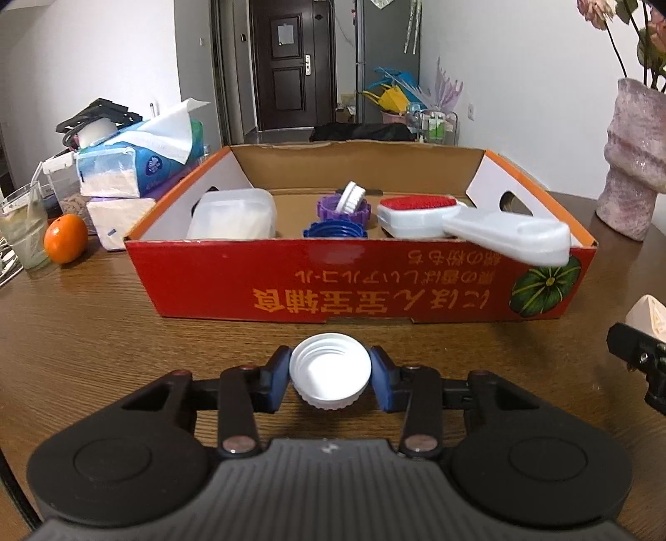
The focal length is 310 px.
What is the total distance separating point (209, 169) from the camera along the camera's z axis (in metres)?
0.293

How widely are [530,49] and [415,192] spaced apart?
108.2 centimetres

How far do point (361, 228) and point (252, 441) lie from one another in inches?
9.04

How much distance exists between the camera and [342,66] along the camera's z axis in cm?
362.6

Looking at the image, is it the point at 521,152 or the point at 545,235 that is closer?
the point at 545,235

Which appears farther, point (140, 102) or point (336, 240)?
point (140, 102)

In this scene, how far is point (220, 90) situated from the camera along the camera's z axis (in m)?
2.839

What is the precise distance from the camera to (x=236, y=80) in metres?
3.121

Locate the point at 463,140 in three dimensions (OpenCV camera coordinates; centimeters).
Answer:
(77.2, -80.3, 157.8)

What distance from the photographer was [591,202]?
40.9 cm

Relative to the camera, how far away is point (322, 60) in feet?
11.716

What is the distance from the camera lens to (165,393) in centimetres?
8.2

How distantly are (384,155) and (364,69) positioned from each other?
8.442 feet

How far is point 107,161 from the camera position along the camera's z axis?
0.235m

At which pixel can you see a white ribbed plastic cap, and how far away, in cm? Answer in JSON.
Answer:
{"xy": [331, 376], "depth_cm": 13.8}

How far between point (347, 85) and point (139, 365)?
4.565 metres

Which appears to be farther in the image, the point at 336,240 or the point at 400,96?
the point at 400,96

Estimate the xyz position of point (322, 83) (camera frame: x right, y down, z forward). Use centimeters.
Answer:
(-13.4, -273.7, 379.5)
